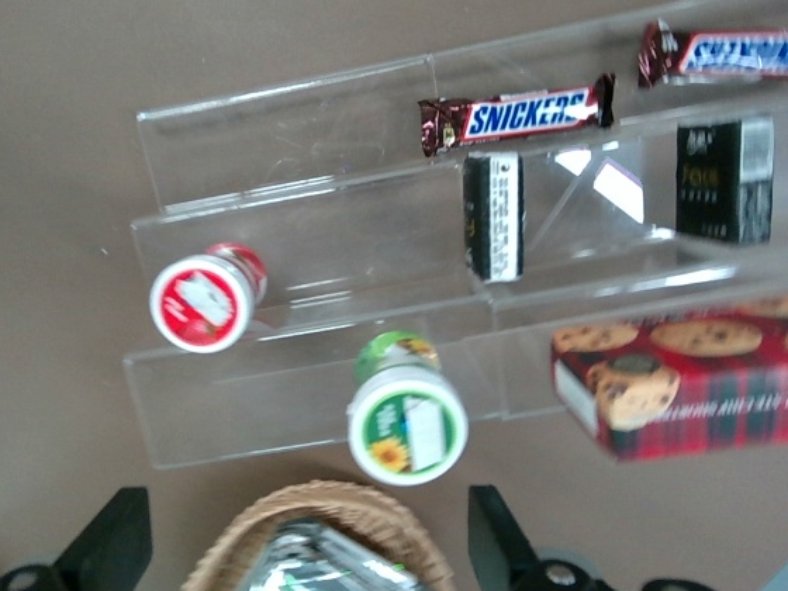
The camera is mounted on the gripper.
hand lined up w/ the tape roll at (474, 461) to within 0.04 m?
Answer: Not found.
At which pixel can you see a red-marked lid, and how far away, in metres?
Answer: (208, 303), 0.304 m
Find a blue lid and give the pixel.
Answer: No blue lid in view.
